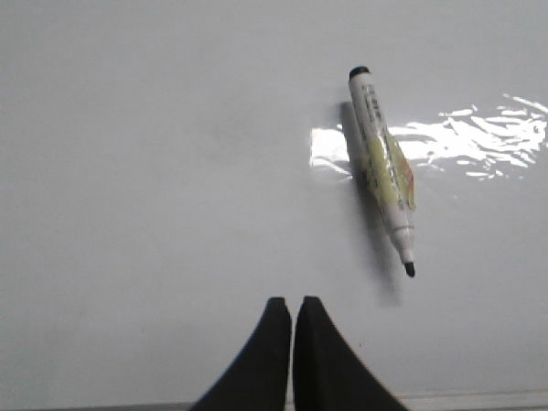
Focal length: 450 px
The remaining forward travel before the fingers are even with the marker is 15 centimeters.
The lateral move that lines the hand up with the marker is 6 centimeters right.
